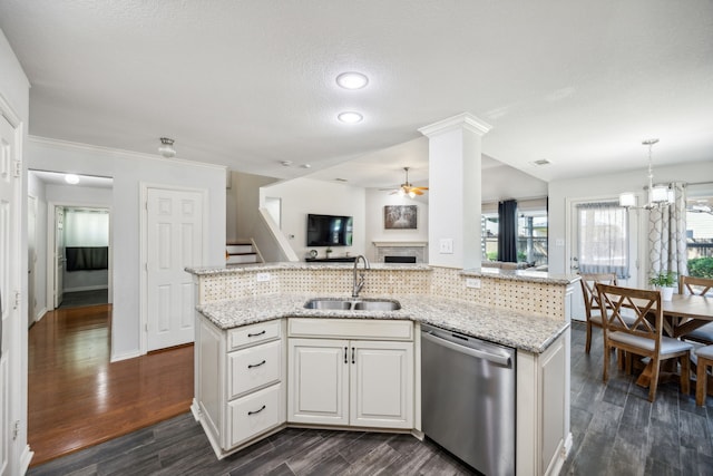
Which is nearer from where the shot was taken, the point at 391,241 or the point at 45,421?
the point at 45,421

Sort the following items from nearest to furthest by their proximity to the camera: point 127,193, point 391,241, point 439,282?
point 439,282, point 127,193, point 391,241

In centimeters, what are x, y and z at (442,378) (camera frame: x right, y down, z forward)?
(52, 84, 178)

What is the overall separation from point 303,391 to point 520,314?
1539 millimetres

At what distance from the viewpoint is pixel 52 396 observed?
2.45m

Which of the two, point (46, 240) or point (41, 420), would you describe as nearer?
point (41, 420)

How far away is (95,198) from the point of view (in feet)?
18.3

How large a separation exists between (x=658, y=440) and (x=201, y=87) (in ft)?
12.3

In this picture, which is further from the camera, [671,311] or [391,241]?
[391,241]

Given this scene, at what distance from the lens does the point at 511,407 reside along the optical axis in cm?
149

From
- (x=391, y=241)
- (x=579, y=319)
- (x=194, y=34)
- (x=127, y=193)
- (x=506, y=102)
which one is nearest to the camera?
(x=194, y=34)

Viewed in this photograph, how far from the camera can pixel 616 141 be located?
2920mm

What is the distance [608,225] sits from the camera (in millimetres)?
4496

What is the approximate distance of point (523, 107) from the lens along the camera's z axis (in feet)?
7.17

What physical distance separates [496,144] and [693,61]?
4.74 ft

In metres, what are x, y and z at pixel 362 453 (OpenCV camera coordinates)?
(0.04, 1.34, 1.84)

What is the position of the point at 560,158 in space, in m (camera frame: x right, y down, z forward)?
(2.47, -0.96, 3.58)

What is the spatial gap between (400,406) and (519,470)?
71 centimetres

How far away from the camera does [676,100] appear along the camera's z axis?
80.8 inches

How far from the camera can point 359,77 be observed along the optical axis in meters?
1.76

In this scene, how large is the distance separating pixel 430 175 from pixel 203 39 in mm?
1860

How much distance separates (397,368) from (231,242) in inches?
178

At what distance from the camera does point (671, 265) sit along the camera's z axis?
388 cm
